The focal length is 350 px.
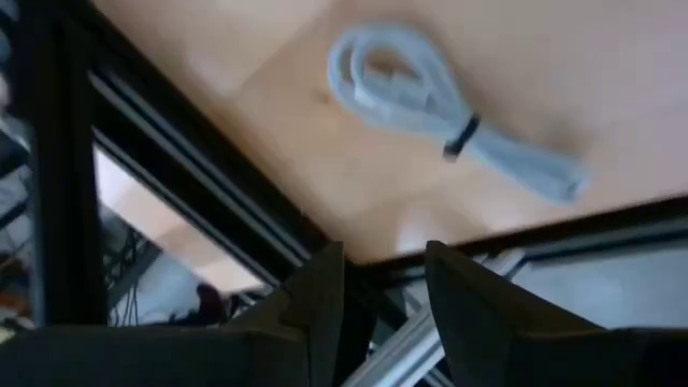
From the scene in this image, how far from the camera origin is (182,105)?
0.636 ft

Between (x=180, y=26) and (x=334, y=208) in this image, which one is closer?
(x=180, y=26)

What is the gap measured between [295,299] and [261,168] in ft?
0.520

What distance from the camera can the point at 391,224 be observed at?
0.212m

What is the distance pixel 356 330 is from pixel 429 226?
0.289 feet

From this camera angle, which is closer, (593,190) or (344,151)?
(593,190)

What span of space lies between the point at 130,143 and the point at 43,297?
3.99 inches

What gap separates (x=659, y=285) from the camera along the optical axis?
16.7 centimetres

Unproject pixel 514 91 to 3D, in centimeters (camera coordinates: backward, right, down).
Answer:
(-13.3, 6.4, -4.0)

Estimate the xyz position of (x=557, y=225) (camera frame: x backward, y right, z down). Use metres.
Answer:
(-0.171, 0.104, 0.014)

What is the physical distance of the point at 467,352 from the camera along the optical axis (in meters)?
0.075

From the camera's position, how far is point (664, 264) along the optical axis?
158 mm

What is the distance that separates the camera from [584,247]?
17.0 centimetres

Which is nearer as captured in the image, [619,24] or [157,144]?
[619,24]

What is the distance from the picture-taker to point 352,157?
0.185m

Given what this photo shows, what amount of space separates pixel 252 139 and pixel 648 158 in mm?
186

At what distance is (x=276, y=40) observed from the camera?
0.498 ft
